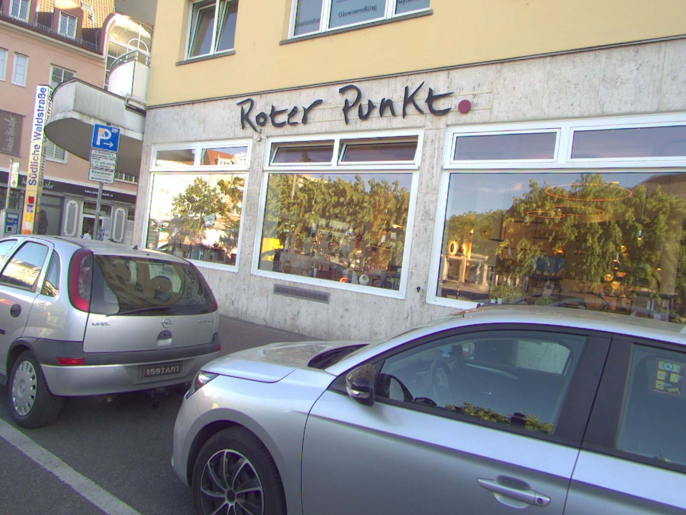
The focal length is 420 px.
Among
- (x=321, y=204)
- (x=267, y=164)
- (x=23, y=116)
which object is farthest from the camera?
(x=23, y=116)

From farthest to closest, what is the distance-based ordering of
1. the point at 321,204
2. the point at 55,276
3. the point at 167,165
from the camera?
the point at 321,204 > the point at 167,165 > the point at 55,276

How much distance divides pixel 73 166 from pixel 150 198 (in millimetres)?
18160

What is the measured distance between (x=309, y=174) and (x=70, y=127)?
6.29 meters

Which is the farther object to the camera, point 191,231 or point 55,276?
point 191,231

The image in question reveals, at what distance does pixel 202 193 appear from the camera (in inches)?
454

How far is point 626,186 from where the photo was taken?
6.03 meters

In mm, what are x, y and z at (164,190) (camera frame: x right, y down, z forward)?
(-4366, -1577, 10514)

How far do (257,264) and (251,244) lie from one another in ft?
1.30

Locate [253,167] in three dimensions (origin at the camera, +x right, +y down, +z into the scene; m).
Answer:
(-1.76, -1.70, 8.44)

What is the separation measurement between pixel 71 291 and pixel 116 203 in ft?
83.6

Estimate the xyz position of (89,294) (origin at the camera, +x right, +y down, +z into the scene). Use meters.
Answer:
(-1.96, 0.27, 3.32)

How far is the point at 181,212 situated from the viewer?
11058 millimetres

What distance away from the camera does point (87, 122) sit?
9.44m

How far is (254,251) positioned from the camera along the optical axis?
27.2 ft

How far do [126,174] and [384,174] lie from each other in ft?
42.7

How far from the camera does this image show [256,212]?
830 centimetres

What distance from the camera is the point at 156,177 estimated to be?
1032 cm

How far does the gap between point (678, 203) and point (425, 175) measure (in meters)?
5.29

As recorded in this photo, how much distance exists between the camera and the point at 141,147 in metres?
11.0

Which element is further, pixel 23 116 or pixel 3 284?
pixel 23 116

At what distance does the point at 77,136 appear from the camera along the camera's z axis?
425 inches

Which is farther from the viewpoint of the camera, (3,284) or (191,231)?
(191,231)
